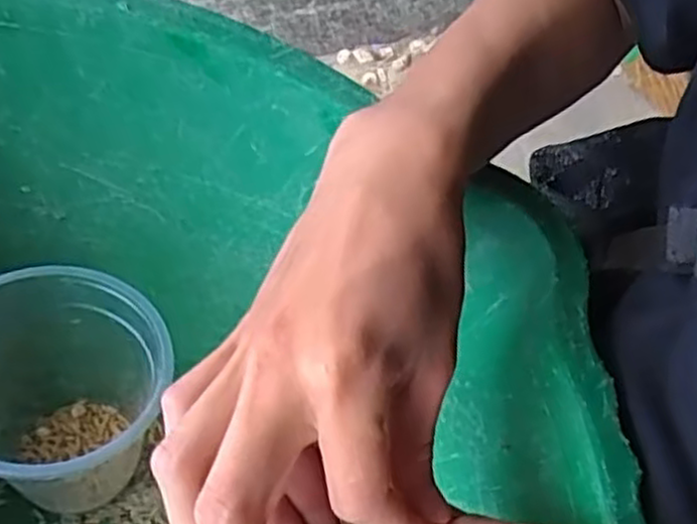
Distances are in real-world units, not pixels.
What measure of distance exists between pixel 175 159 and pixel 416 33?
0.880 meters

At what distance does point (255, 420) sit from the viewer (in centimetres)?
22.7

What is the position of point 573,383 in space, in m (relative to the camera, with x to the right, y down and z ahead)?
(0.091, 0.049, 0.289)

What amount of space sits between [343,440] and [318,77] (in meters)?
0.184

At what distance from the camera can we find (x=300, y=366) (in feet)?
0.739

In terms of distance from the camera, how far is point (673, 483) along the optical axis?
0.885ft

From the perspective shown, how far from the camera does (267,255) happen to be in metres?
0.412

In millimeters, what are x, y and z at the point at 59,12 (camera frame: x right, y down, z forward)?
(-119, -105, 346)

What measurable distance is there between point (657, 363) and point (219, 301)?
24.4cm

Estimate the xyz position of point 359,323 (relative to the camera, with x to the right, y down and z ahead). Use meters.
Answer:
(0.004, 0.019, 0.225)

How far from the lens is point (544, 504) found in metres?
0.292

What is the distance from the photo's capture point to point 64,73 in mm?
368

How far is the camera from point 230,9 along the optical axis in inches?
45.54

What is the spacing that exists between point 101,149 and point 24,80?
4.5 centimetres

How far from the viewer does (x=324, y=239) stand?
24.8 centimetres

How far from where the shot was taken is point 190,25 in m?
0.348

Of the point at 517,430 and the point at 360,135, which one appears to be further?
the point at 517,430

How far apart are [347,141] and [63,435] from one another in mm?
247

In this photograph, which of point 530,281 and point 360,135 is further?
point 530,281

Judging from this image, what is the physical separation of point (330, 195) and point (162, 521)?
243 mm
